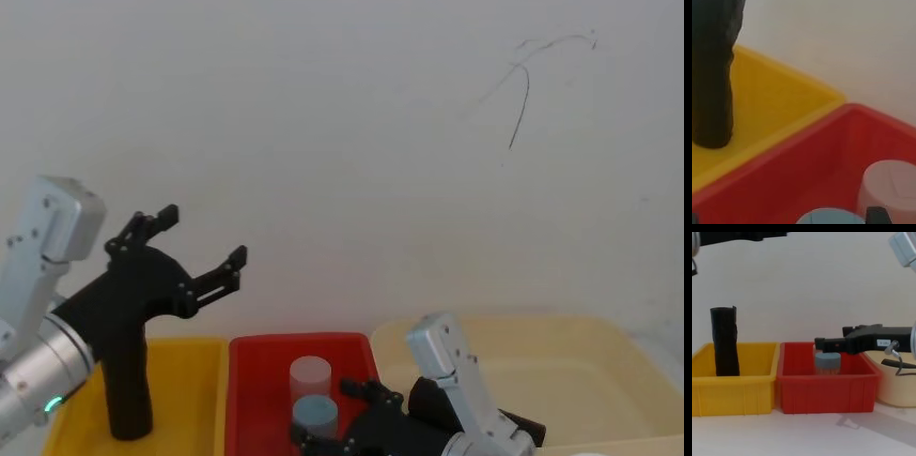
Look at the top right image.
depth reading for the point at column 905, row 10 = 15.8 inches
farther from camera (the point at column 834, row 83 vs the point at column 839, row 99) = the point at column 834, row 83
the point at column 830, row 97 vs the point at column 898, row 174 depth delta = 5.3 inches
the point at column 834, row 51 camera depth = 18.6 inches
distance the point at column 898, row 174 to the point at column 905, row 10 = 7.2 inches
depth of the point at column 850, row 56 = 18.2 inches
